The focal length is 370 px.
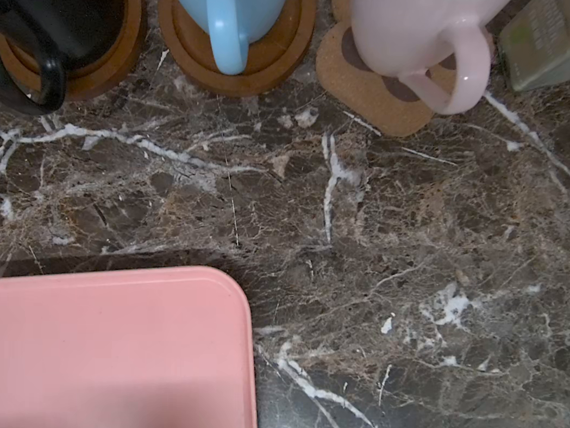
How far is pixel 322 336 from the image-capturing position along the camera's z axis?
0.250 meters

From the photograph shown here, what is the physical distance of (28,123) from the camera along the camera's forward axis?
0.858 ft

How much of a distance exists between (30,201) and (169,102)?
12.0 cm

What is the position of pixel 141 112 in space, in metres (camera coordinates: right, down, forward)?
(-0.103, -0.067, 0.263)

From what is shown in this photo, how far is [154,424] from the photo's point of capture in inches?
9.40

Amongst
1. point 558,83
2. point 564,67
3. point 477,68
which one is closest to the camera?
point 477,68

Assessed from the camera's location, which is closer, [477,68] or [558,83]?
[477,68]

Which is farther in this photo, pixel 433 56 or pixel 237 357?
pixel 237 357

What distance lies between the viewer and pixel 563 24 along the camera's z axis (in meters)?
0.214

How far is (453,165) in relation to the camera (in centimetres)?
26.4

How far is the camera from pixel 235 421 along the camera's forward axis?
240mm

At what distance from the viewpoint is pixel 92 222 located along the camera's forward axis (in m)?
0.255

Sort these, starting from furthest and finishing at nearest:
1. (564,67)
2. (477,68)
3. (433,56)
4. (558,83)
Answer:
(558,83) → (564,67) → (433,56) → (477,68)

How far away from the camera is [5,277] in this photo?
0.249 metres

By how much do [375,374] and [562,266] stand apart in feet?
0.478

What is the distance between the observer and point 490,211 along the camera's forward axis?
0.261 meters

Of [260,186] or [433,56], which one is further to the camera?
[260,186]

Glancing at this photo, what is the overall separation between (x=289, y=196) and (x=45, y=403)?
219mm

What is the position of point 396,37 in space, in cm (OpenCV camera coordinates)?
(5.6, -8.3, 19.9)

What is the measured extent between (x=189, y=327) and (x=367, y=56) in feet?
0.666

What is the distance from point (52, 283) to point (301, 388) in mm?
186

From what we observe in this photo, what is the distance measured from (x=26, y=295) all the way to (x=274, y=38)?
24.0cm

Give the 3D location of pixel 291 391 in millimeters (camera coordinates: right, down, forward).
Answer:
(4, 116, 246)
